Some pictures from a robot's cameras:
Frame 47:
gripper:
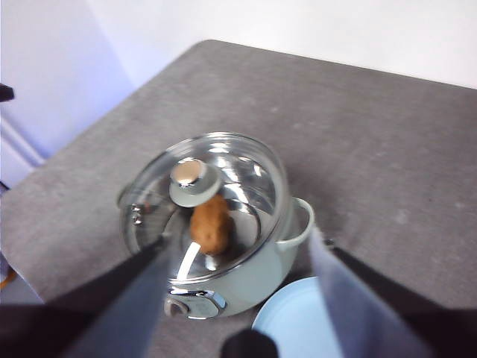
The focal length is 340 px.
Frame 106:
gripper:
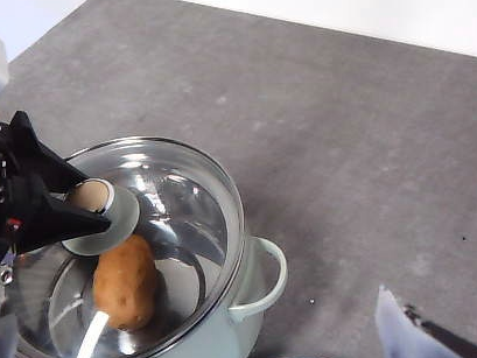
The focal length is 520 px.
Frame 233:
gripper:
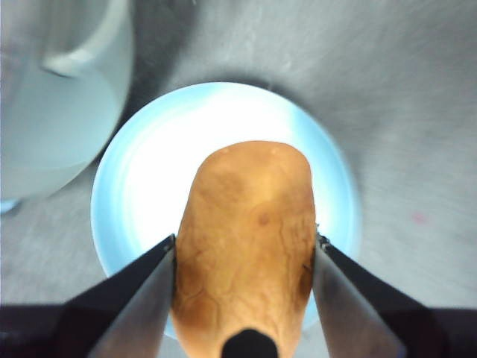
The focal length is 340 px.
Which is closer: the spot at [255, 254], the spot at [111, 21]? spot at [255, 254]
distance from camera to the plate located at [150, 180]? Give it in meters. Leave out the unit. 0.28
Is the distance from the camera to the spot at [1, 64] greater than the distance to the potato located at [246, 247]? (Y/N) Y
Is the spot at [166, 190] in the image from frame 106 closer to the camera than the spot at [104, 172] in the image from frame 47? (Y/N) Y
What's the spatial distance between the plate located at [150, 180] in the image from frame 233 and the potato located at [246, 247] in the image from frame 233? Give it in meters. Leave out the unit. 0.19
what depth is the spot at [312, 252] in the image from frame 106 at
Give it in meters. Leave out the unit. 0.57
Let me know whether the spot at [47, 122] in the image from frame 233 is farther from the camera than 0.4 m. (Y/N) N
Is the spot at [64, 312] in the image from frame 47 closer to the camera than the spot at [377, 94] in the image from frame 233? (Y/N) Y
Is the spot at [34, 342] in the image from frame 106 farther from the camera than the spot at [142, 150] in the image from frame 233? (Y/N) Y
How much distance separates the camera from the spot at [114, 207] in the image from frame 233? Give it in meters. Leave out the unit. 0.27
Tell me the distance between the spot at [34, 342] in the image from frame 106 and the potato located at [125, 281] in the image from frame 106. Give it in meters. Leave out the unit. 0.09
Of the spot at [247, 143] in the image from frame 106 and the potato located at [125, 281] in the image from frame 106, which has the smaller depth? potato located at [125, 281] in the image from frame 106
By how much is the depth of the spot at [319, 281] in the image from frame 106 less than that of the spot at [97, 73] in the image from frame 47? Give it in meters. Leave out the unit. 0.96
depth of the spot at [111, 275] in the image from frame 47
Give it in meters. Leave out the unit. 0.09
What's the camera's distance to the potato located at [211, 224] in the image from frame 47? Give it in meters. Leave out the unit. 0.47
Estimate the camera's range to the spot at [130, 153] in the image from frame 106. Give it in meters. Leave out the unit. 0.52
